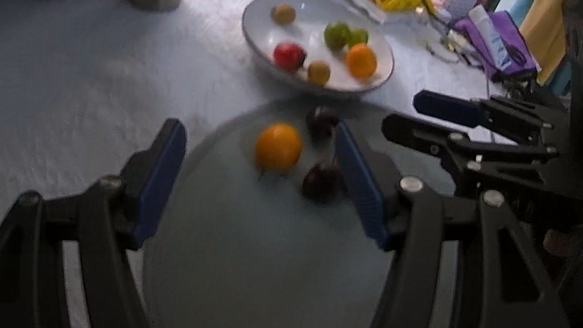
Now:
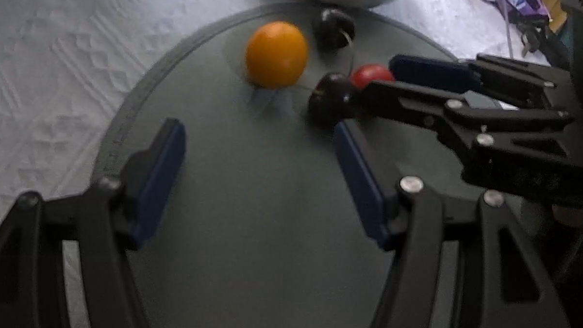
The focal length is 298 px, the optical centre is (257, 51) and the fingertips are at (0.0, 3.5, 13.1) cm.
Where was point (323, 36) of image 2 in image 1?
[316, 129]
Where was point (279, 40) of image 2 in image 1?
[280, 137]
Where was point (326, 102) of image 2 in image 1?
[318, 180]
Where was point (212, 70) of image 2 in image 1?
[229, 159]
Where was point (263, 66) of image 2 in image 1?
[268, 156]
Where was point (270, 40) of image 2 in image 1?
[273, 137]
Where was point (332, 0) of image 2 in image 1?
[326, 95]
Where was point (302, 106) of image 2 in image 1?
[298, 183]
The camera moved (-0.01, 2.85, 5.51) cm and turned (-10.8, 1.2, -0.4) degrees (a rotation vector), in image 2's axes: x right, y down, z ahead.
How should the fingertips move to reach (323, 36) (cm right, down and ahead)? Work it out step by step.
In image 1: (316, 129)
Lens distortion: too large to triangulate
Depth by eye ≈ 17.7 cm
Right of the camera = (x − centre x) × depth ÷ focal length = (323 − 257) × 17.7 ÷ 298 = 3.9 cm
Down from the camera = (y − centre y) × depth ÷ focal length = (36 − 51) × 17.7 ÷ 298 = -0.9 cm
Offset = (right, down, depth) − fingertips = (3.9, -0.9, 17.7) − (0.0, 3.5, 13.1) = (3.9, -4.4, 4.6) cm
Would the fingertips close on that exact spot? no
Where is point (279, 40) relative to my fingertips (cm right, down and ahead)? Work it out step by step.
In image 1: (280, 137)
Lens distortion: too large to triangulate
Depth by eye ≈ 14.6 cm
Right of the camera = (x − centre x) × depth ÷ focal length = (279 − 257) × 14.6 ÷ 298 = 1.1 cm
Down from the camera = (y − centre y) × depth ÷ focal length = (40 − 51) × 14.6 ÷ 298 = -0.5 cm
Offset = (right, down, depth) − fingertips = (1.1, -0.5, 14.6) − (0.0, 3.5, 13.1) = (1.1, -4.0, 1.5) cm
Would the fingertips close on that exact spot? no
